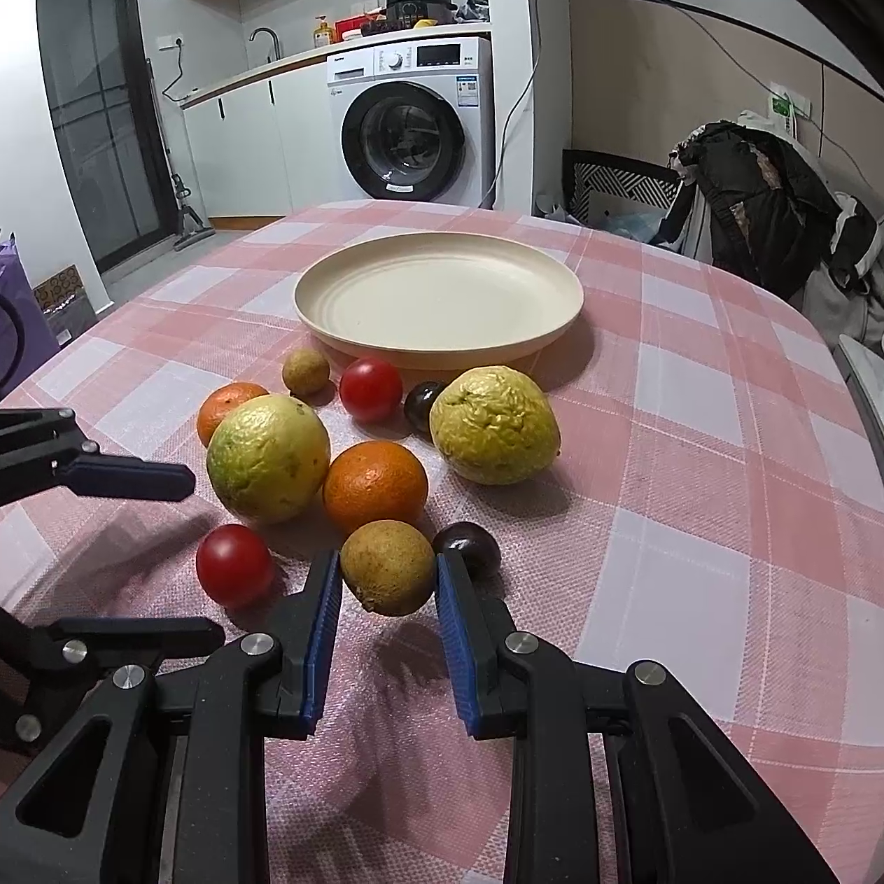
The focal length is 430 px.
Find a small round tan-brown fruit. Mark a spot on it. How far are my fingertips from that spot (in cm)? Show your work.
Where the fingertips would meet: pixel (388, 574), depth ≈ 12.9 cm
Small round tan-brown fruit: pixel (386, 565), depth ≈ 10.8 cm
Forward = object depth - fingertip depth = 10.8 - 12.9 = -2.1 cm
Right of the fingertips ≈ -0.1 cm
Down from the fingertips ≈ -0.8 cm
Straight-line distance = √(forward² + right² + down²) = √((-2.1)² + (-0.1)² + (-0.8)²) = 2.2 cm
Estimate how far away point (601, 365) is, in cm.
23.6
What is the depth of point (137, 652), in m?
0.09
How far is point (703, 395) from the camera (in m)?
0.21
